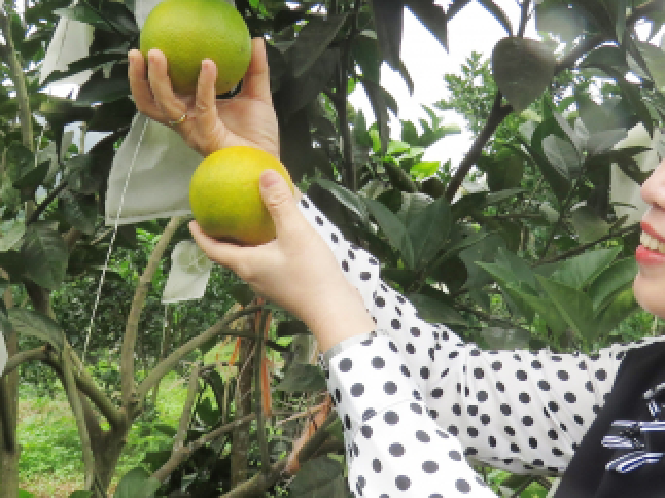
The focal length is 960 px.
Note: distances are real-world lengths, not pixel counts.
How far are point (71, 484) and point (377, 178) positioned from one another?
2.99 meters

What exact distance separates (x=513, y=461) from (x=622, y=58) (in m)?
0.47

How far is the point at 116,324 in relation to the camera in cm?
457

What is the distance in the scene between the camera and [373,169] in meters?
1.45

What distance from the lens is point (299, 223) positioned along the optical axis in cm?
80

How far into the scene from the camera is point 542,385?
1.03m

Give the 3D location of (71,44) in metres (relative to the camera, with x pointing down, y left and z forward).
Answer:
(-0.23, 0.29, 1.05)

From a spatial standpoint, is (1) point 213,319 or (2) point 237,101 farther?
(1) point 213,319

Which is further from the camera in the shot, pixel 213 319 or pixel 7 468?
pixel 213 319

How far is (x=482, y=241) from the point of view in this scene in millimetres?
1083

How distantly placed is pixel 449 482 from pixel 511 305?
0.53 meters

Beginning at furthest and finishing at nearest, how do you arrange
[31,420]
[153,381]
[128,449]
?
[31,420]
[128,449]
[153,381]

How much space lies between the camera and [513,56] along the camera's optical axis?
990 mm

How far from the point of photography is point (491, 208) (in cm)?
149

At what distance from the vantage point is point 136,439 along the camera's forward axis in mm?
4218

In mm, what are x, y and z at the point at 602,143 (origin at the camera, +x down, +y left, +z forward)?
(-145, -367, 1290)

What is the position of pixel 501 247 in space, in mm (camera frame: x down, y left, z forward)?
(-1, -184, 1037)

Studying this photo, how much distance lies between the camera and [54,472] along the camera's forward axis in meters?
4.14

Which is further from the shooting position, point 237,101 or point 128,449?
point 128,449

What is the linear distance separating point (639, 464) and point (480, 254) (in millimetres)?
323

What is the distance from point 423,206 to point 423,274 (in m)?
0.08

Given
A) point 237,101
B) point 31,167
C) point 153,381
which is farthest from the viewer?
point 153,381

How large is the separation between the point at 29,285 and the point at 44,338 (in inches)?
13.3
